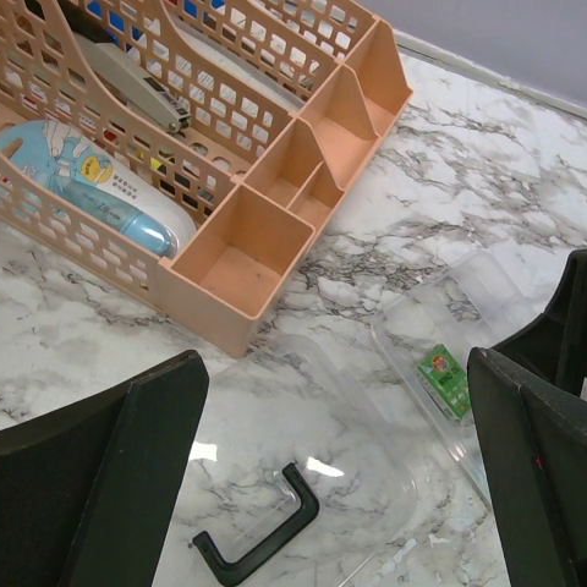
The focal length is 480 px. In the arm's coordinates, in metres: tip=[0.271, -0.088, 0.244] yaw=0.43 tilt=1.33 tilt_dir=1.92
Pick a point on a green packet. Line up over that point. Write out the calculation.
Green packet: pixel (443, 378)
Spot straight below the gripper: (246, 455)
Offset right in the image: about 0.152 m
Offset up in the image: about 0.063 m
Image right, in the arm's axes = (cos(yaw), sin(yaw)) = (cos(0.43), sin(0.43)) = (0.909, 0.417)
Image up, in the arm's axes = (-sin(yaw), cos(yaw)) = (-0.417, 0.909)
Move = offset right * image right + offset up * image up = 0.152 * (0.909, 0.417) + 0.063 * (-0.417, 0.909) = (0.112, 0.121) m
Target = tip + move = (0.271, -0.088) + (0.112, 0.121) = (0.383, 0.033) m
Distance to move = sqrt(0.112^2 + 0.121^2) = 0.165 m
Lined up already (within 0.02 m)? 0.165 >= 0.02, so no
